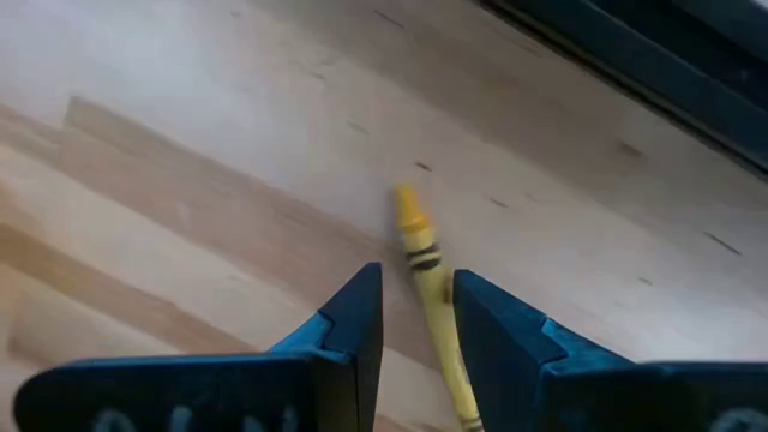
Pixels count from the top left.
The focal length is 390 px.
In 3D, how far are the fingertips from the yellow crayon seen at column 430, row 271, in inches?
0.2 in
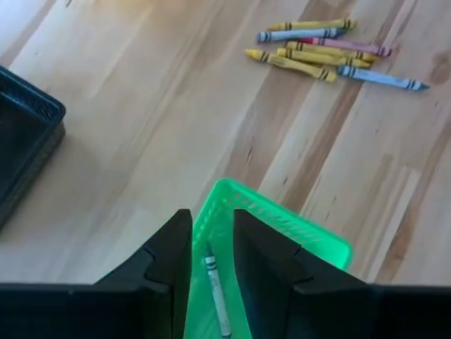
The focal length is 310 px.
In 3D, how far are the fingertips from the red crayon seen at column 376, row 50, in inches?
11.9 in
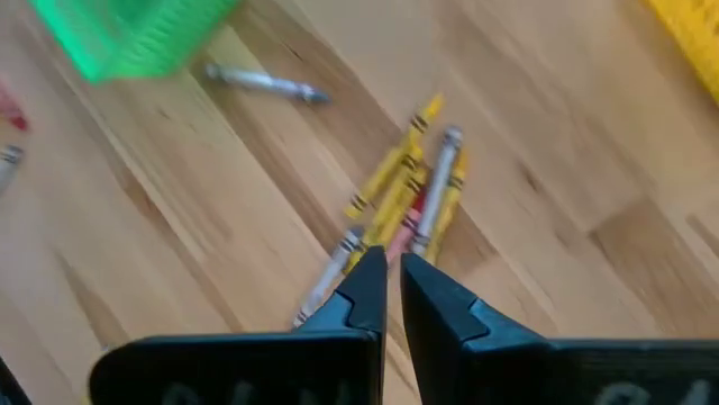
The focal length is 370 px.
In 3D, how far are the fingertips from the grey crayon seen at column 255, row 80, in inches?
7.5 in
